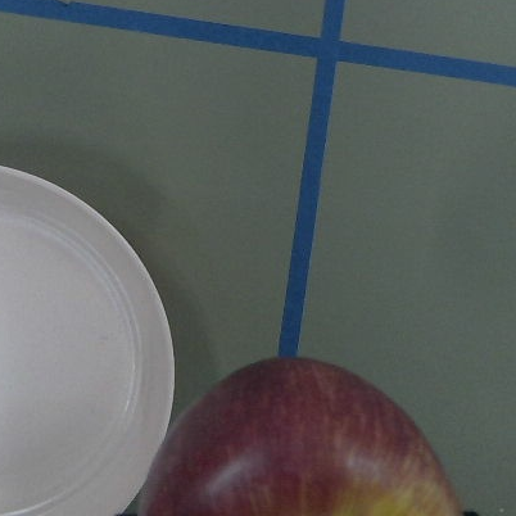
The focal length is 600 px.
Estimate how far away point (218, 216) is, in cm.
31.3
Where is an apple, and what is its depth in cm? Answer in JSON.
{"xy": [294, 438], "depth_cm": 15.0}
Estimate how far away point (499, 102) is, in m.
0.316
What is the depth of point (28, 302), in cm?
30.5
